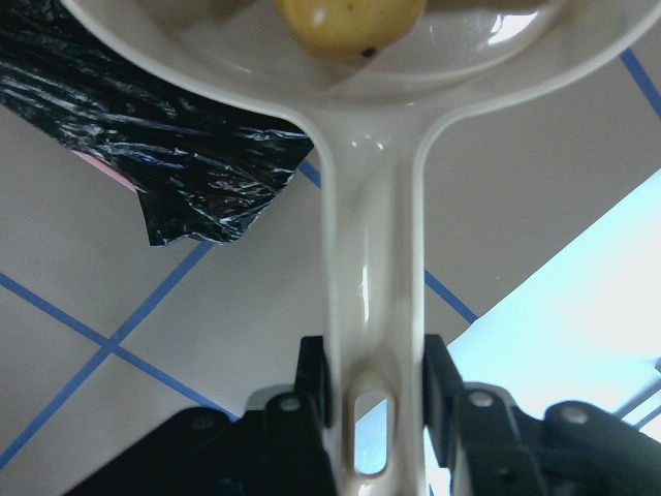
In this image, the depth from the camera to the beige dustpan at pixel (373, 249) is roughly 15 cm.
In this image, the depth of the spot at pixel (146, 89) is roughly 26 cm.
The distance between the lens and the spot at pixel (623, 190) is 43 cm.
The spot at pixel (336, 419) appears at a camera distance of 14 cm.
